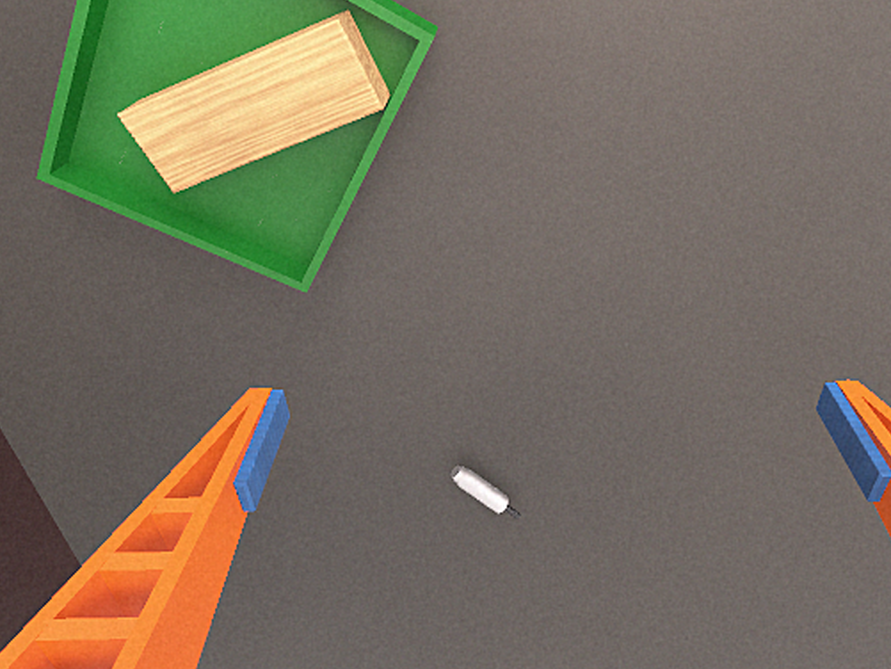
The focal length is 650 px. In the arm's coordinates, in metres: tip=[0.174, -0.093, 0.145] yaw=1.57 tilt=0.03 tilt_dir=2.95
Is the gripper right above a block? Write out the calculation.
Block: pixel (258, 104)
Where the gripper would land: (525, 149)
Gap right in the picture ≈ -0.090 m
Gap up in the picture ≈ 0.025 m
Picture right, in the arm's axes = (cos(yaw), sin(yaw)) = (cos(1.57), sin(1.57)) = (0.001, 1.000)
Picture up, in the arm's axes = (-sin(yaw), cos(yaw)) = (-1.000, 0.001)
Move = gap right × picture right + gap up × picture up = -0.090 × (0.001, 1.000) + 0.025 × (-1.000, 0.001) = (-0.025, -0.090) m
New position = tip + move = (0.174, -0.093) + (-0.025, -0.090) = (0.149, -0.183) m
Length of the move = √((-0.025)² + (-0.090)²) = 0.093 m
Lined up (within 0.02 m)? 0.093 ≥ 0.02, so no
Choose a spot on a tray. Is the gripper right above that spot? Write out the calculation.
Tray: pixel (187, 25)
Where the gripper would land: (525, 149)
Gap right in the picture ≈ -0.115 m
Gap up in the picture ≈ 0.047 m
Picture right, in the arm's axes = (cos(yaw), sin(yaw)) = (cos(1.57), sin(1.57)) = (0.001, 1.000)
Picture up, in the arm's axes = (-sin(yaw), cos(yaw)) = (-1.000, 0.001)
Move = gap right × picture right + gap up × picture up = -0.115 × (0.001, 1.000) + 0.047 × (-1.000, 0.001) = (-0.047, -0.115) m
New position = tip + move = (0.174, -0.093) + (-0.047, -0.115) = (0.127, -0.208) m
Length of the move = √((-0.047)² + (-0.115)²) = 0.124 m
Lined up (within 0.02 m)? 0.124 ≥ 0.02, so no
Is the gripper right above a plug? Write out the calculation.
Plug: pixel (482, 491)
Where the gripper would land: (525, 149)
Gap right in the picture ≈ -0.022 m
Gap up in the picture ≈ -0.182 m
Picture right, in the arm's axes = (cos(yaw), sin(yaw)) = (cos(1.57), sin(1.57)) = (0.001, 1.000)
Picture up, in the arm's axes = (-sin(yaw), cos(yaw)) = (-1.000, 0.001)
Move = gap right × picture right + gap up × picture up = -0.022 × (0.001, 1.000) + (-0.182) × (-1.000, 0.001) = (0.182, -0.022) m
New position = tip + move = (0.174, -0.093) + (0.182, -0.022) = (0.356, -0.115) m
Length of the move = √(0.182² + (-0.022)²) = 0.183 m
Lined up (within 0.02 m)? 0.183 ≥ 0.02, so no
